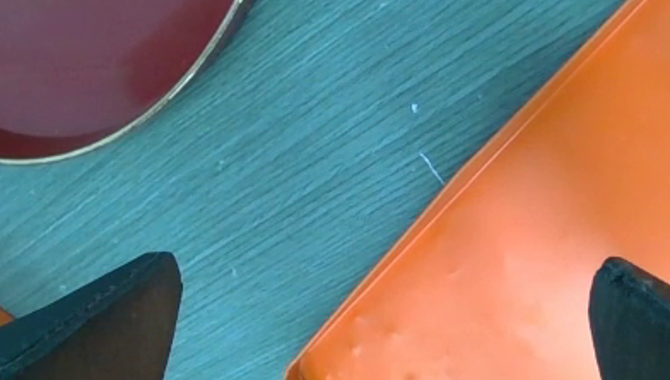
Please determine how far apart the spot at pixel <141, 38> and the spot at pixel <19, 168> are. Report lengths in cm. Round it. Format: JSON
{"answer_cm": 10}

Please determine how far apart the spot at pixel <204, 296> and the spot at pixel <628, 291> are. Report lengths in cm. Round it. Format: JSON
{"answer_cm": 25}

Please determine how far apart the spot at pixel <64, 83> and the spot at pixel <293, 130> are. Report lengths in cm. Round it. Format: JSON
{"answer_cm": 12}

Estimate the distance from the camera to the spot at pixel <204, 296>. Report lengths in cm. Round it. Format: JSON
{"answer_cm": 35}

